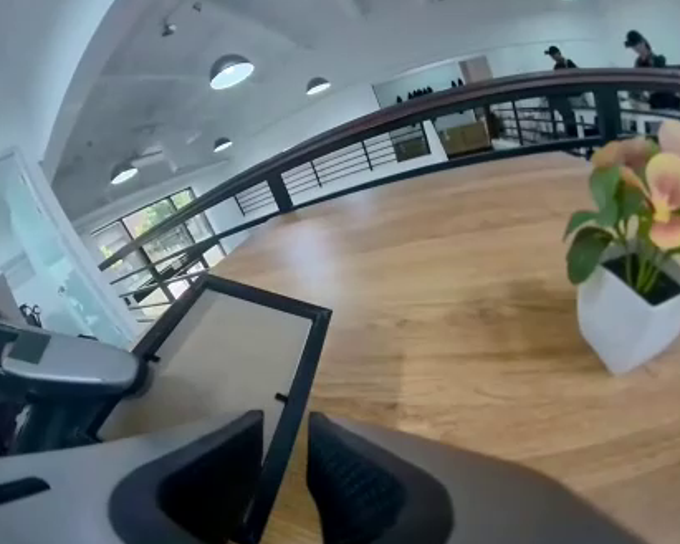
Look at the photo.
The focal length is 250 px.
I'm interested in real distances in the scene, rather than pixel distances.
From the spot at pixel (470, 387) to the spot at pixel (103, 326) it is three hundred six centimetres.
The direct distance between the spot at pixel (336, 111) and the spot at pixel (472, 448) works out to six hundred twenty-nine centimetres.
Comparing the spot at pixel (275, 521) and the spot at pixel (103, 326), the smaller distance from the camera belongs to the spot at pixel (275, 521).
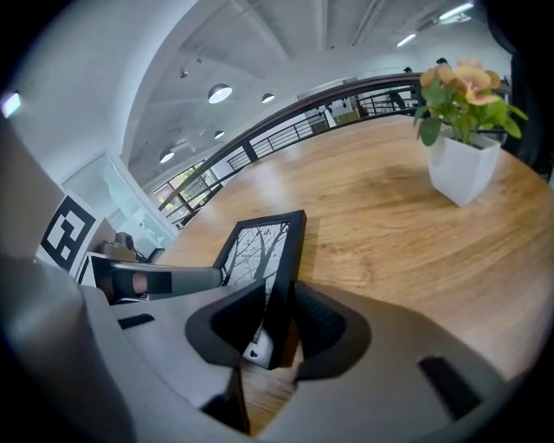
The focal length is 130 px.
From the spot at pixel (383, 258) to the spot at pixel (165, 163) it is five hundred fifty-five centimetres.
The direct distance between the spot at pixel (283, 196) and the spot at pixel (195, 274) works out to nineteen centimetres.
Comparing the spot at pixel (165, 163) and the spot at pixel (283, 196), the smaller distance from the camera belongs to the spot at pixel (283, 196).
